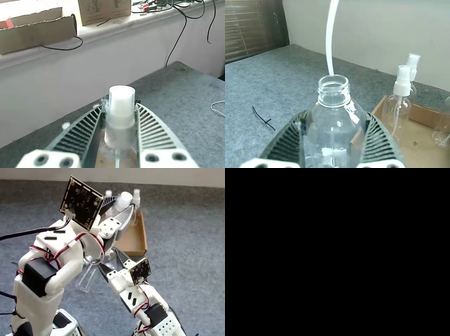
<question>Tell me the distance from the viewpoint to the cylindrical cap at pixel 121,118.</question>
<answer>approximately 120 millimetres</answer>
<question>What's the camera depth reading for the spot at pixel 55,124?</question>
<answer>approximately 528 millimetres</answer>
<question>Need depth of the spot at pixel 118,84 from the camera.</question>
<answer>approximately 638 millimetres</answer>
<question>Estimate the camera's range to the spot at pixel 101,38.</question>
<answer>approximately 504 millimetres</answer>
<question>please estimate depth for the spot at pixel 74,40</question>
<answer>approximately 413 millimetres</answer>
<question>Estimate the camera's range to the spot at pixel 143,70.</question>
<answer>approximately 689 millimetres</answer>
<question>nearer the camera? the spot at pixel 210,141 or the spot at pixel 198,16</question>
<answer>the spot at pixel 210,141</answer>
<question>Compute the norm of the vector from the cylindrical cap at pixel 121,118 to the spot at pixel 198,16.</question>
<answer>approximately 786 millimetres</answer>
